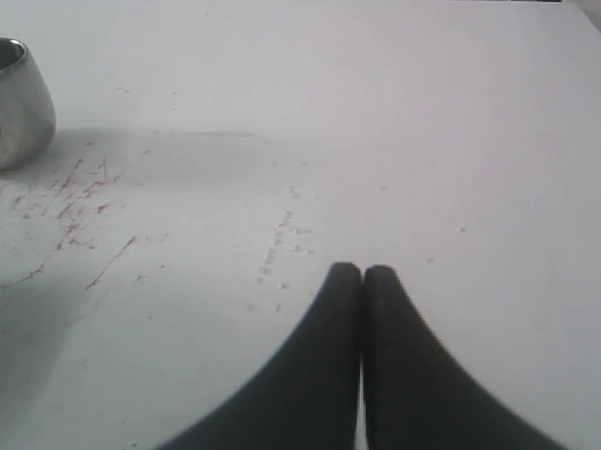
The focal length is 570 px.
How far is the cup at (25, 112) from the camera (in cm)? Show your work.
Real size ≈ 8.2 cm
Opposite edges: (25, 45), (25, 163)
Size in the image = 163 − 45 = 118 px
Distance from the camera = focal length × real size ÷ size in the image = 570 × 8.2 ÷ 118 = 39.6 cm
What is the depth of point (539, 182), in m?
0.411
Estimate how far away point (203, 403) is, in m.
0.270
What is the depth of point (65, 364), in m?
0.285
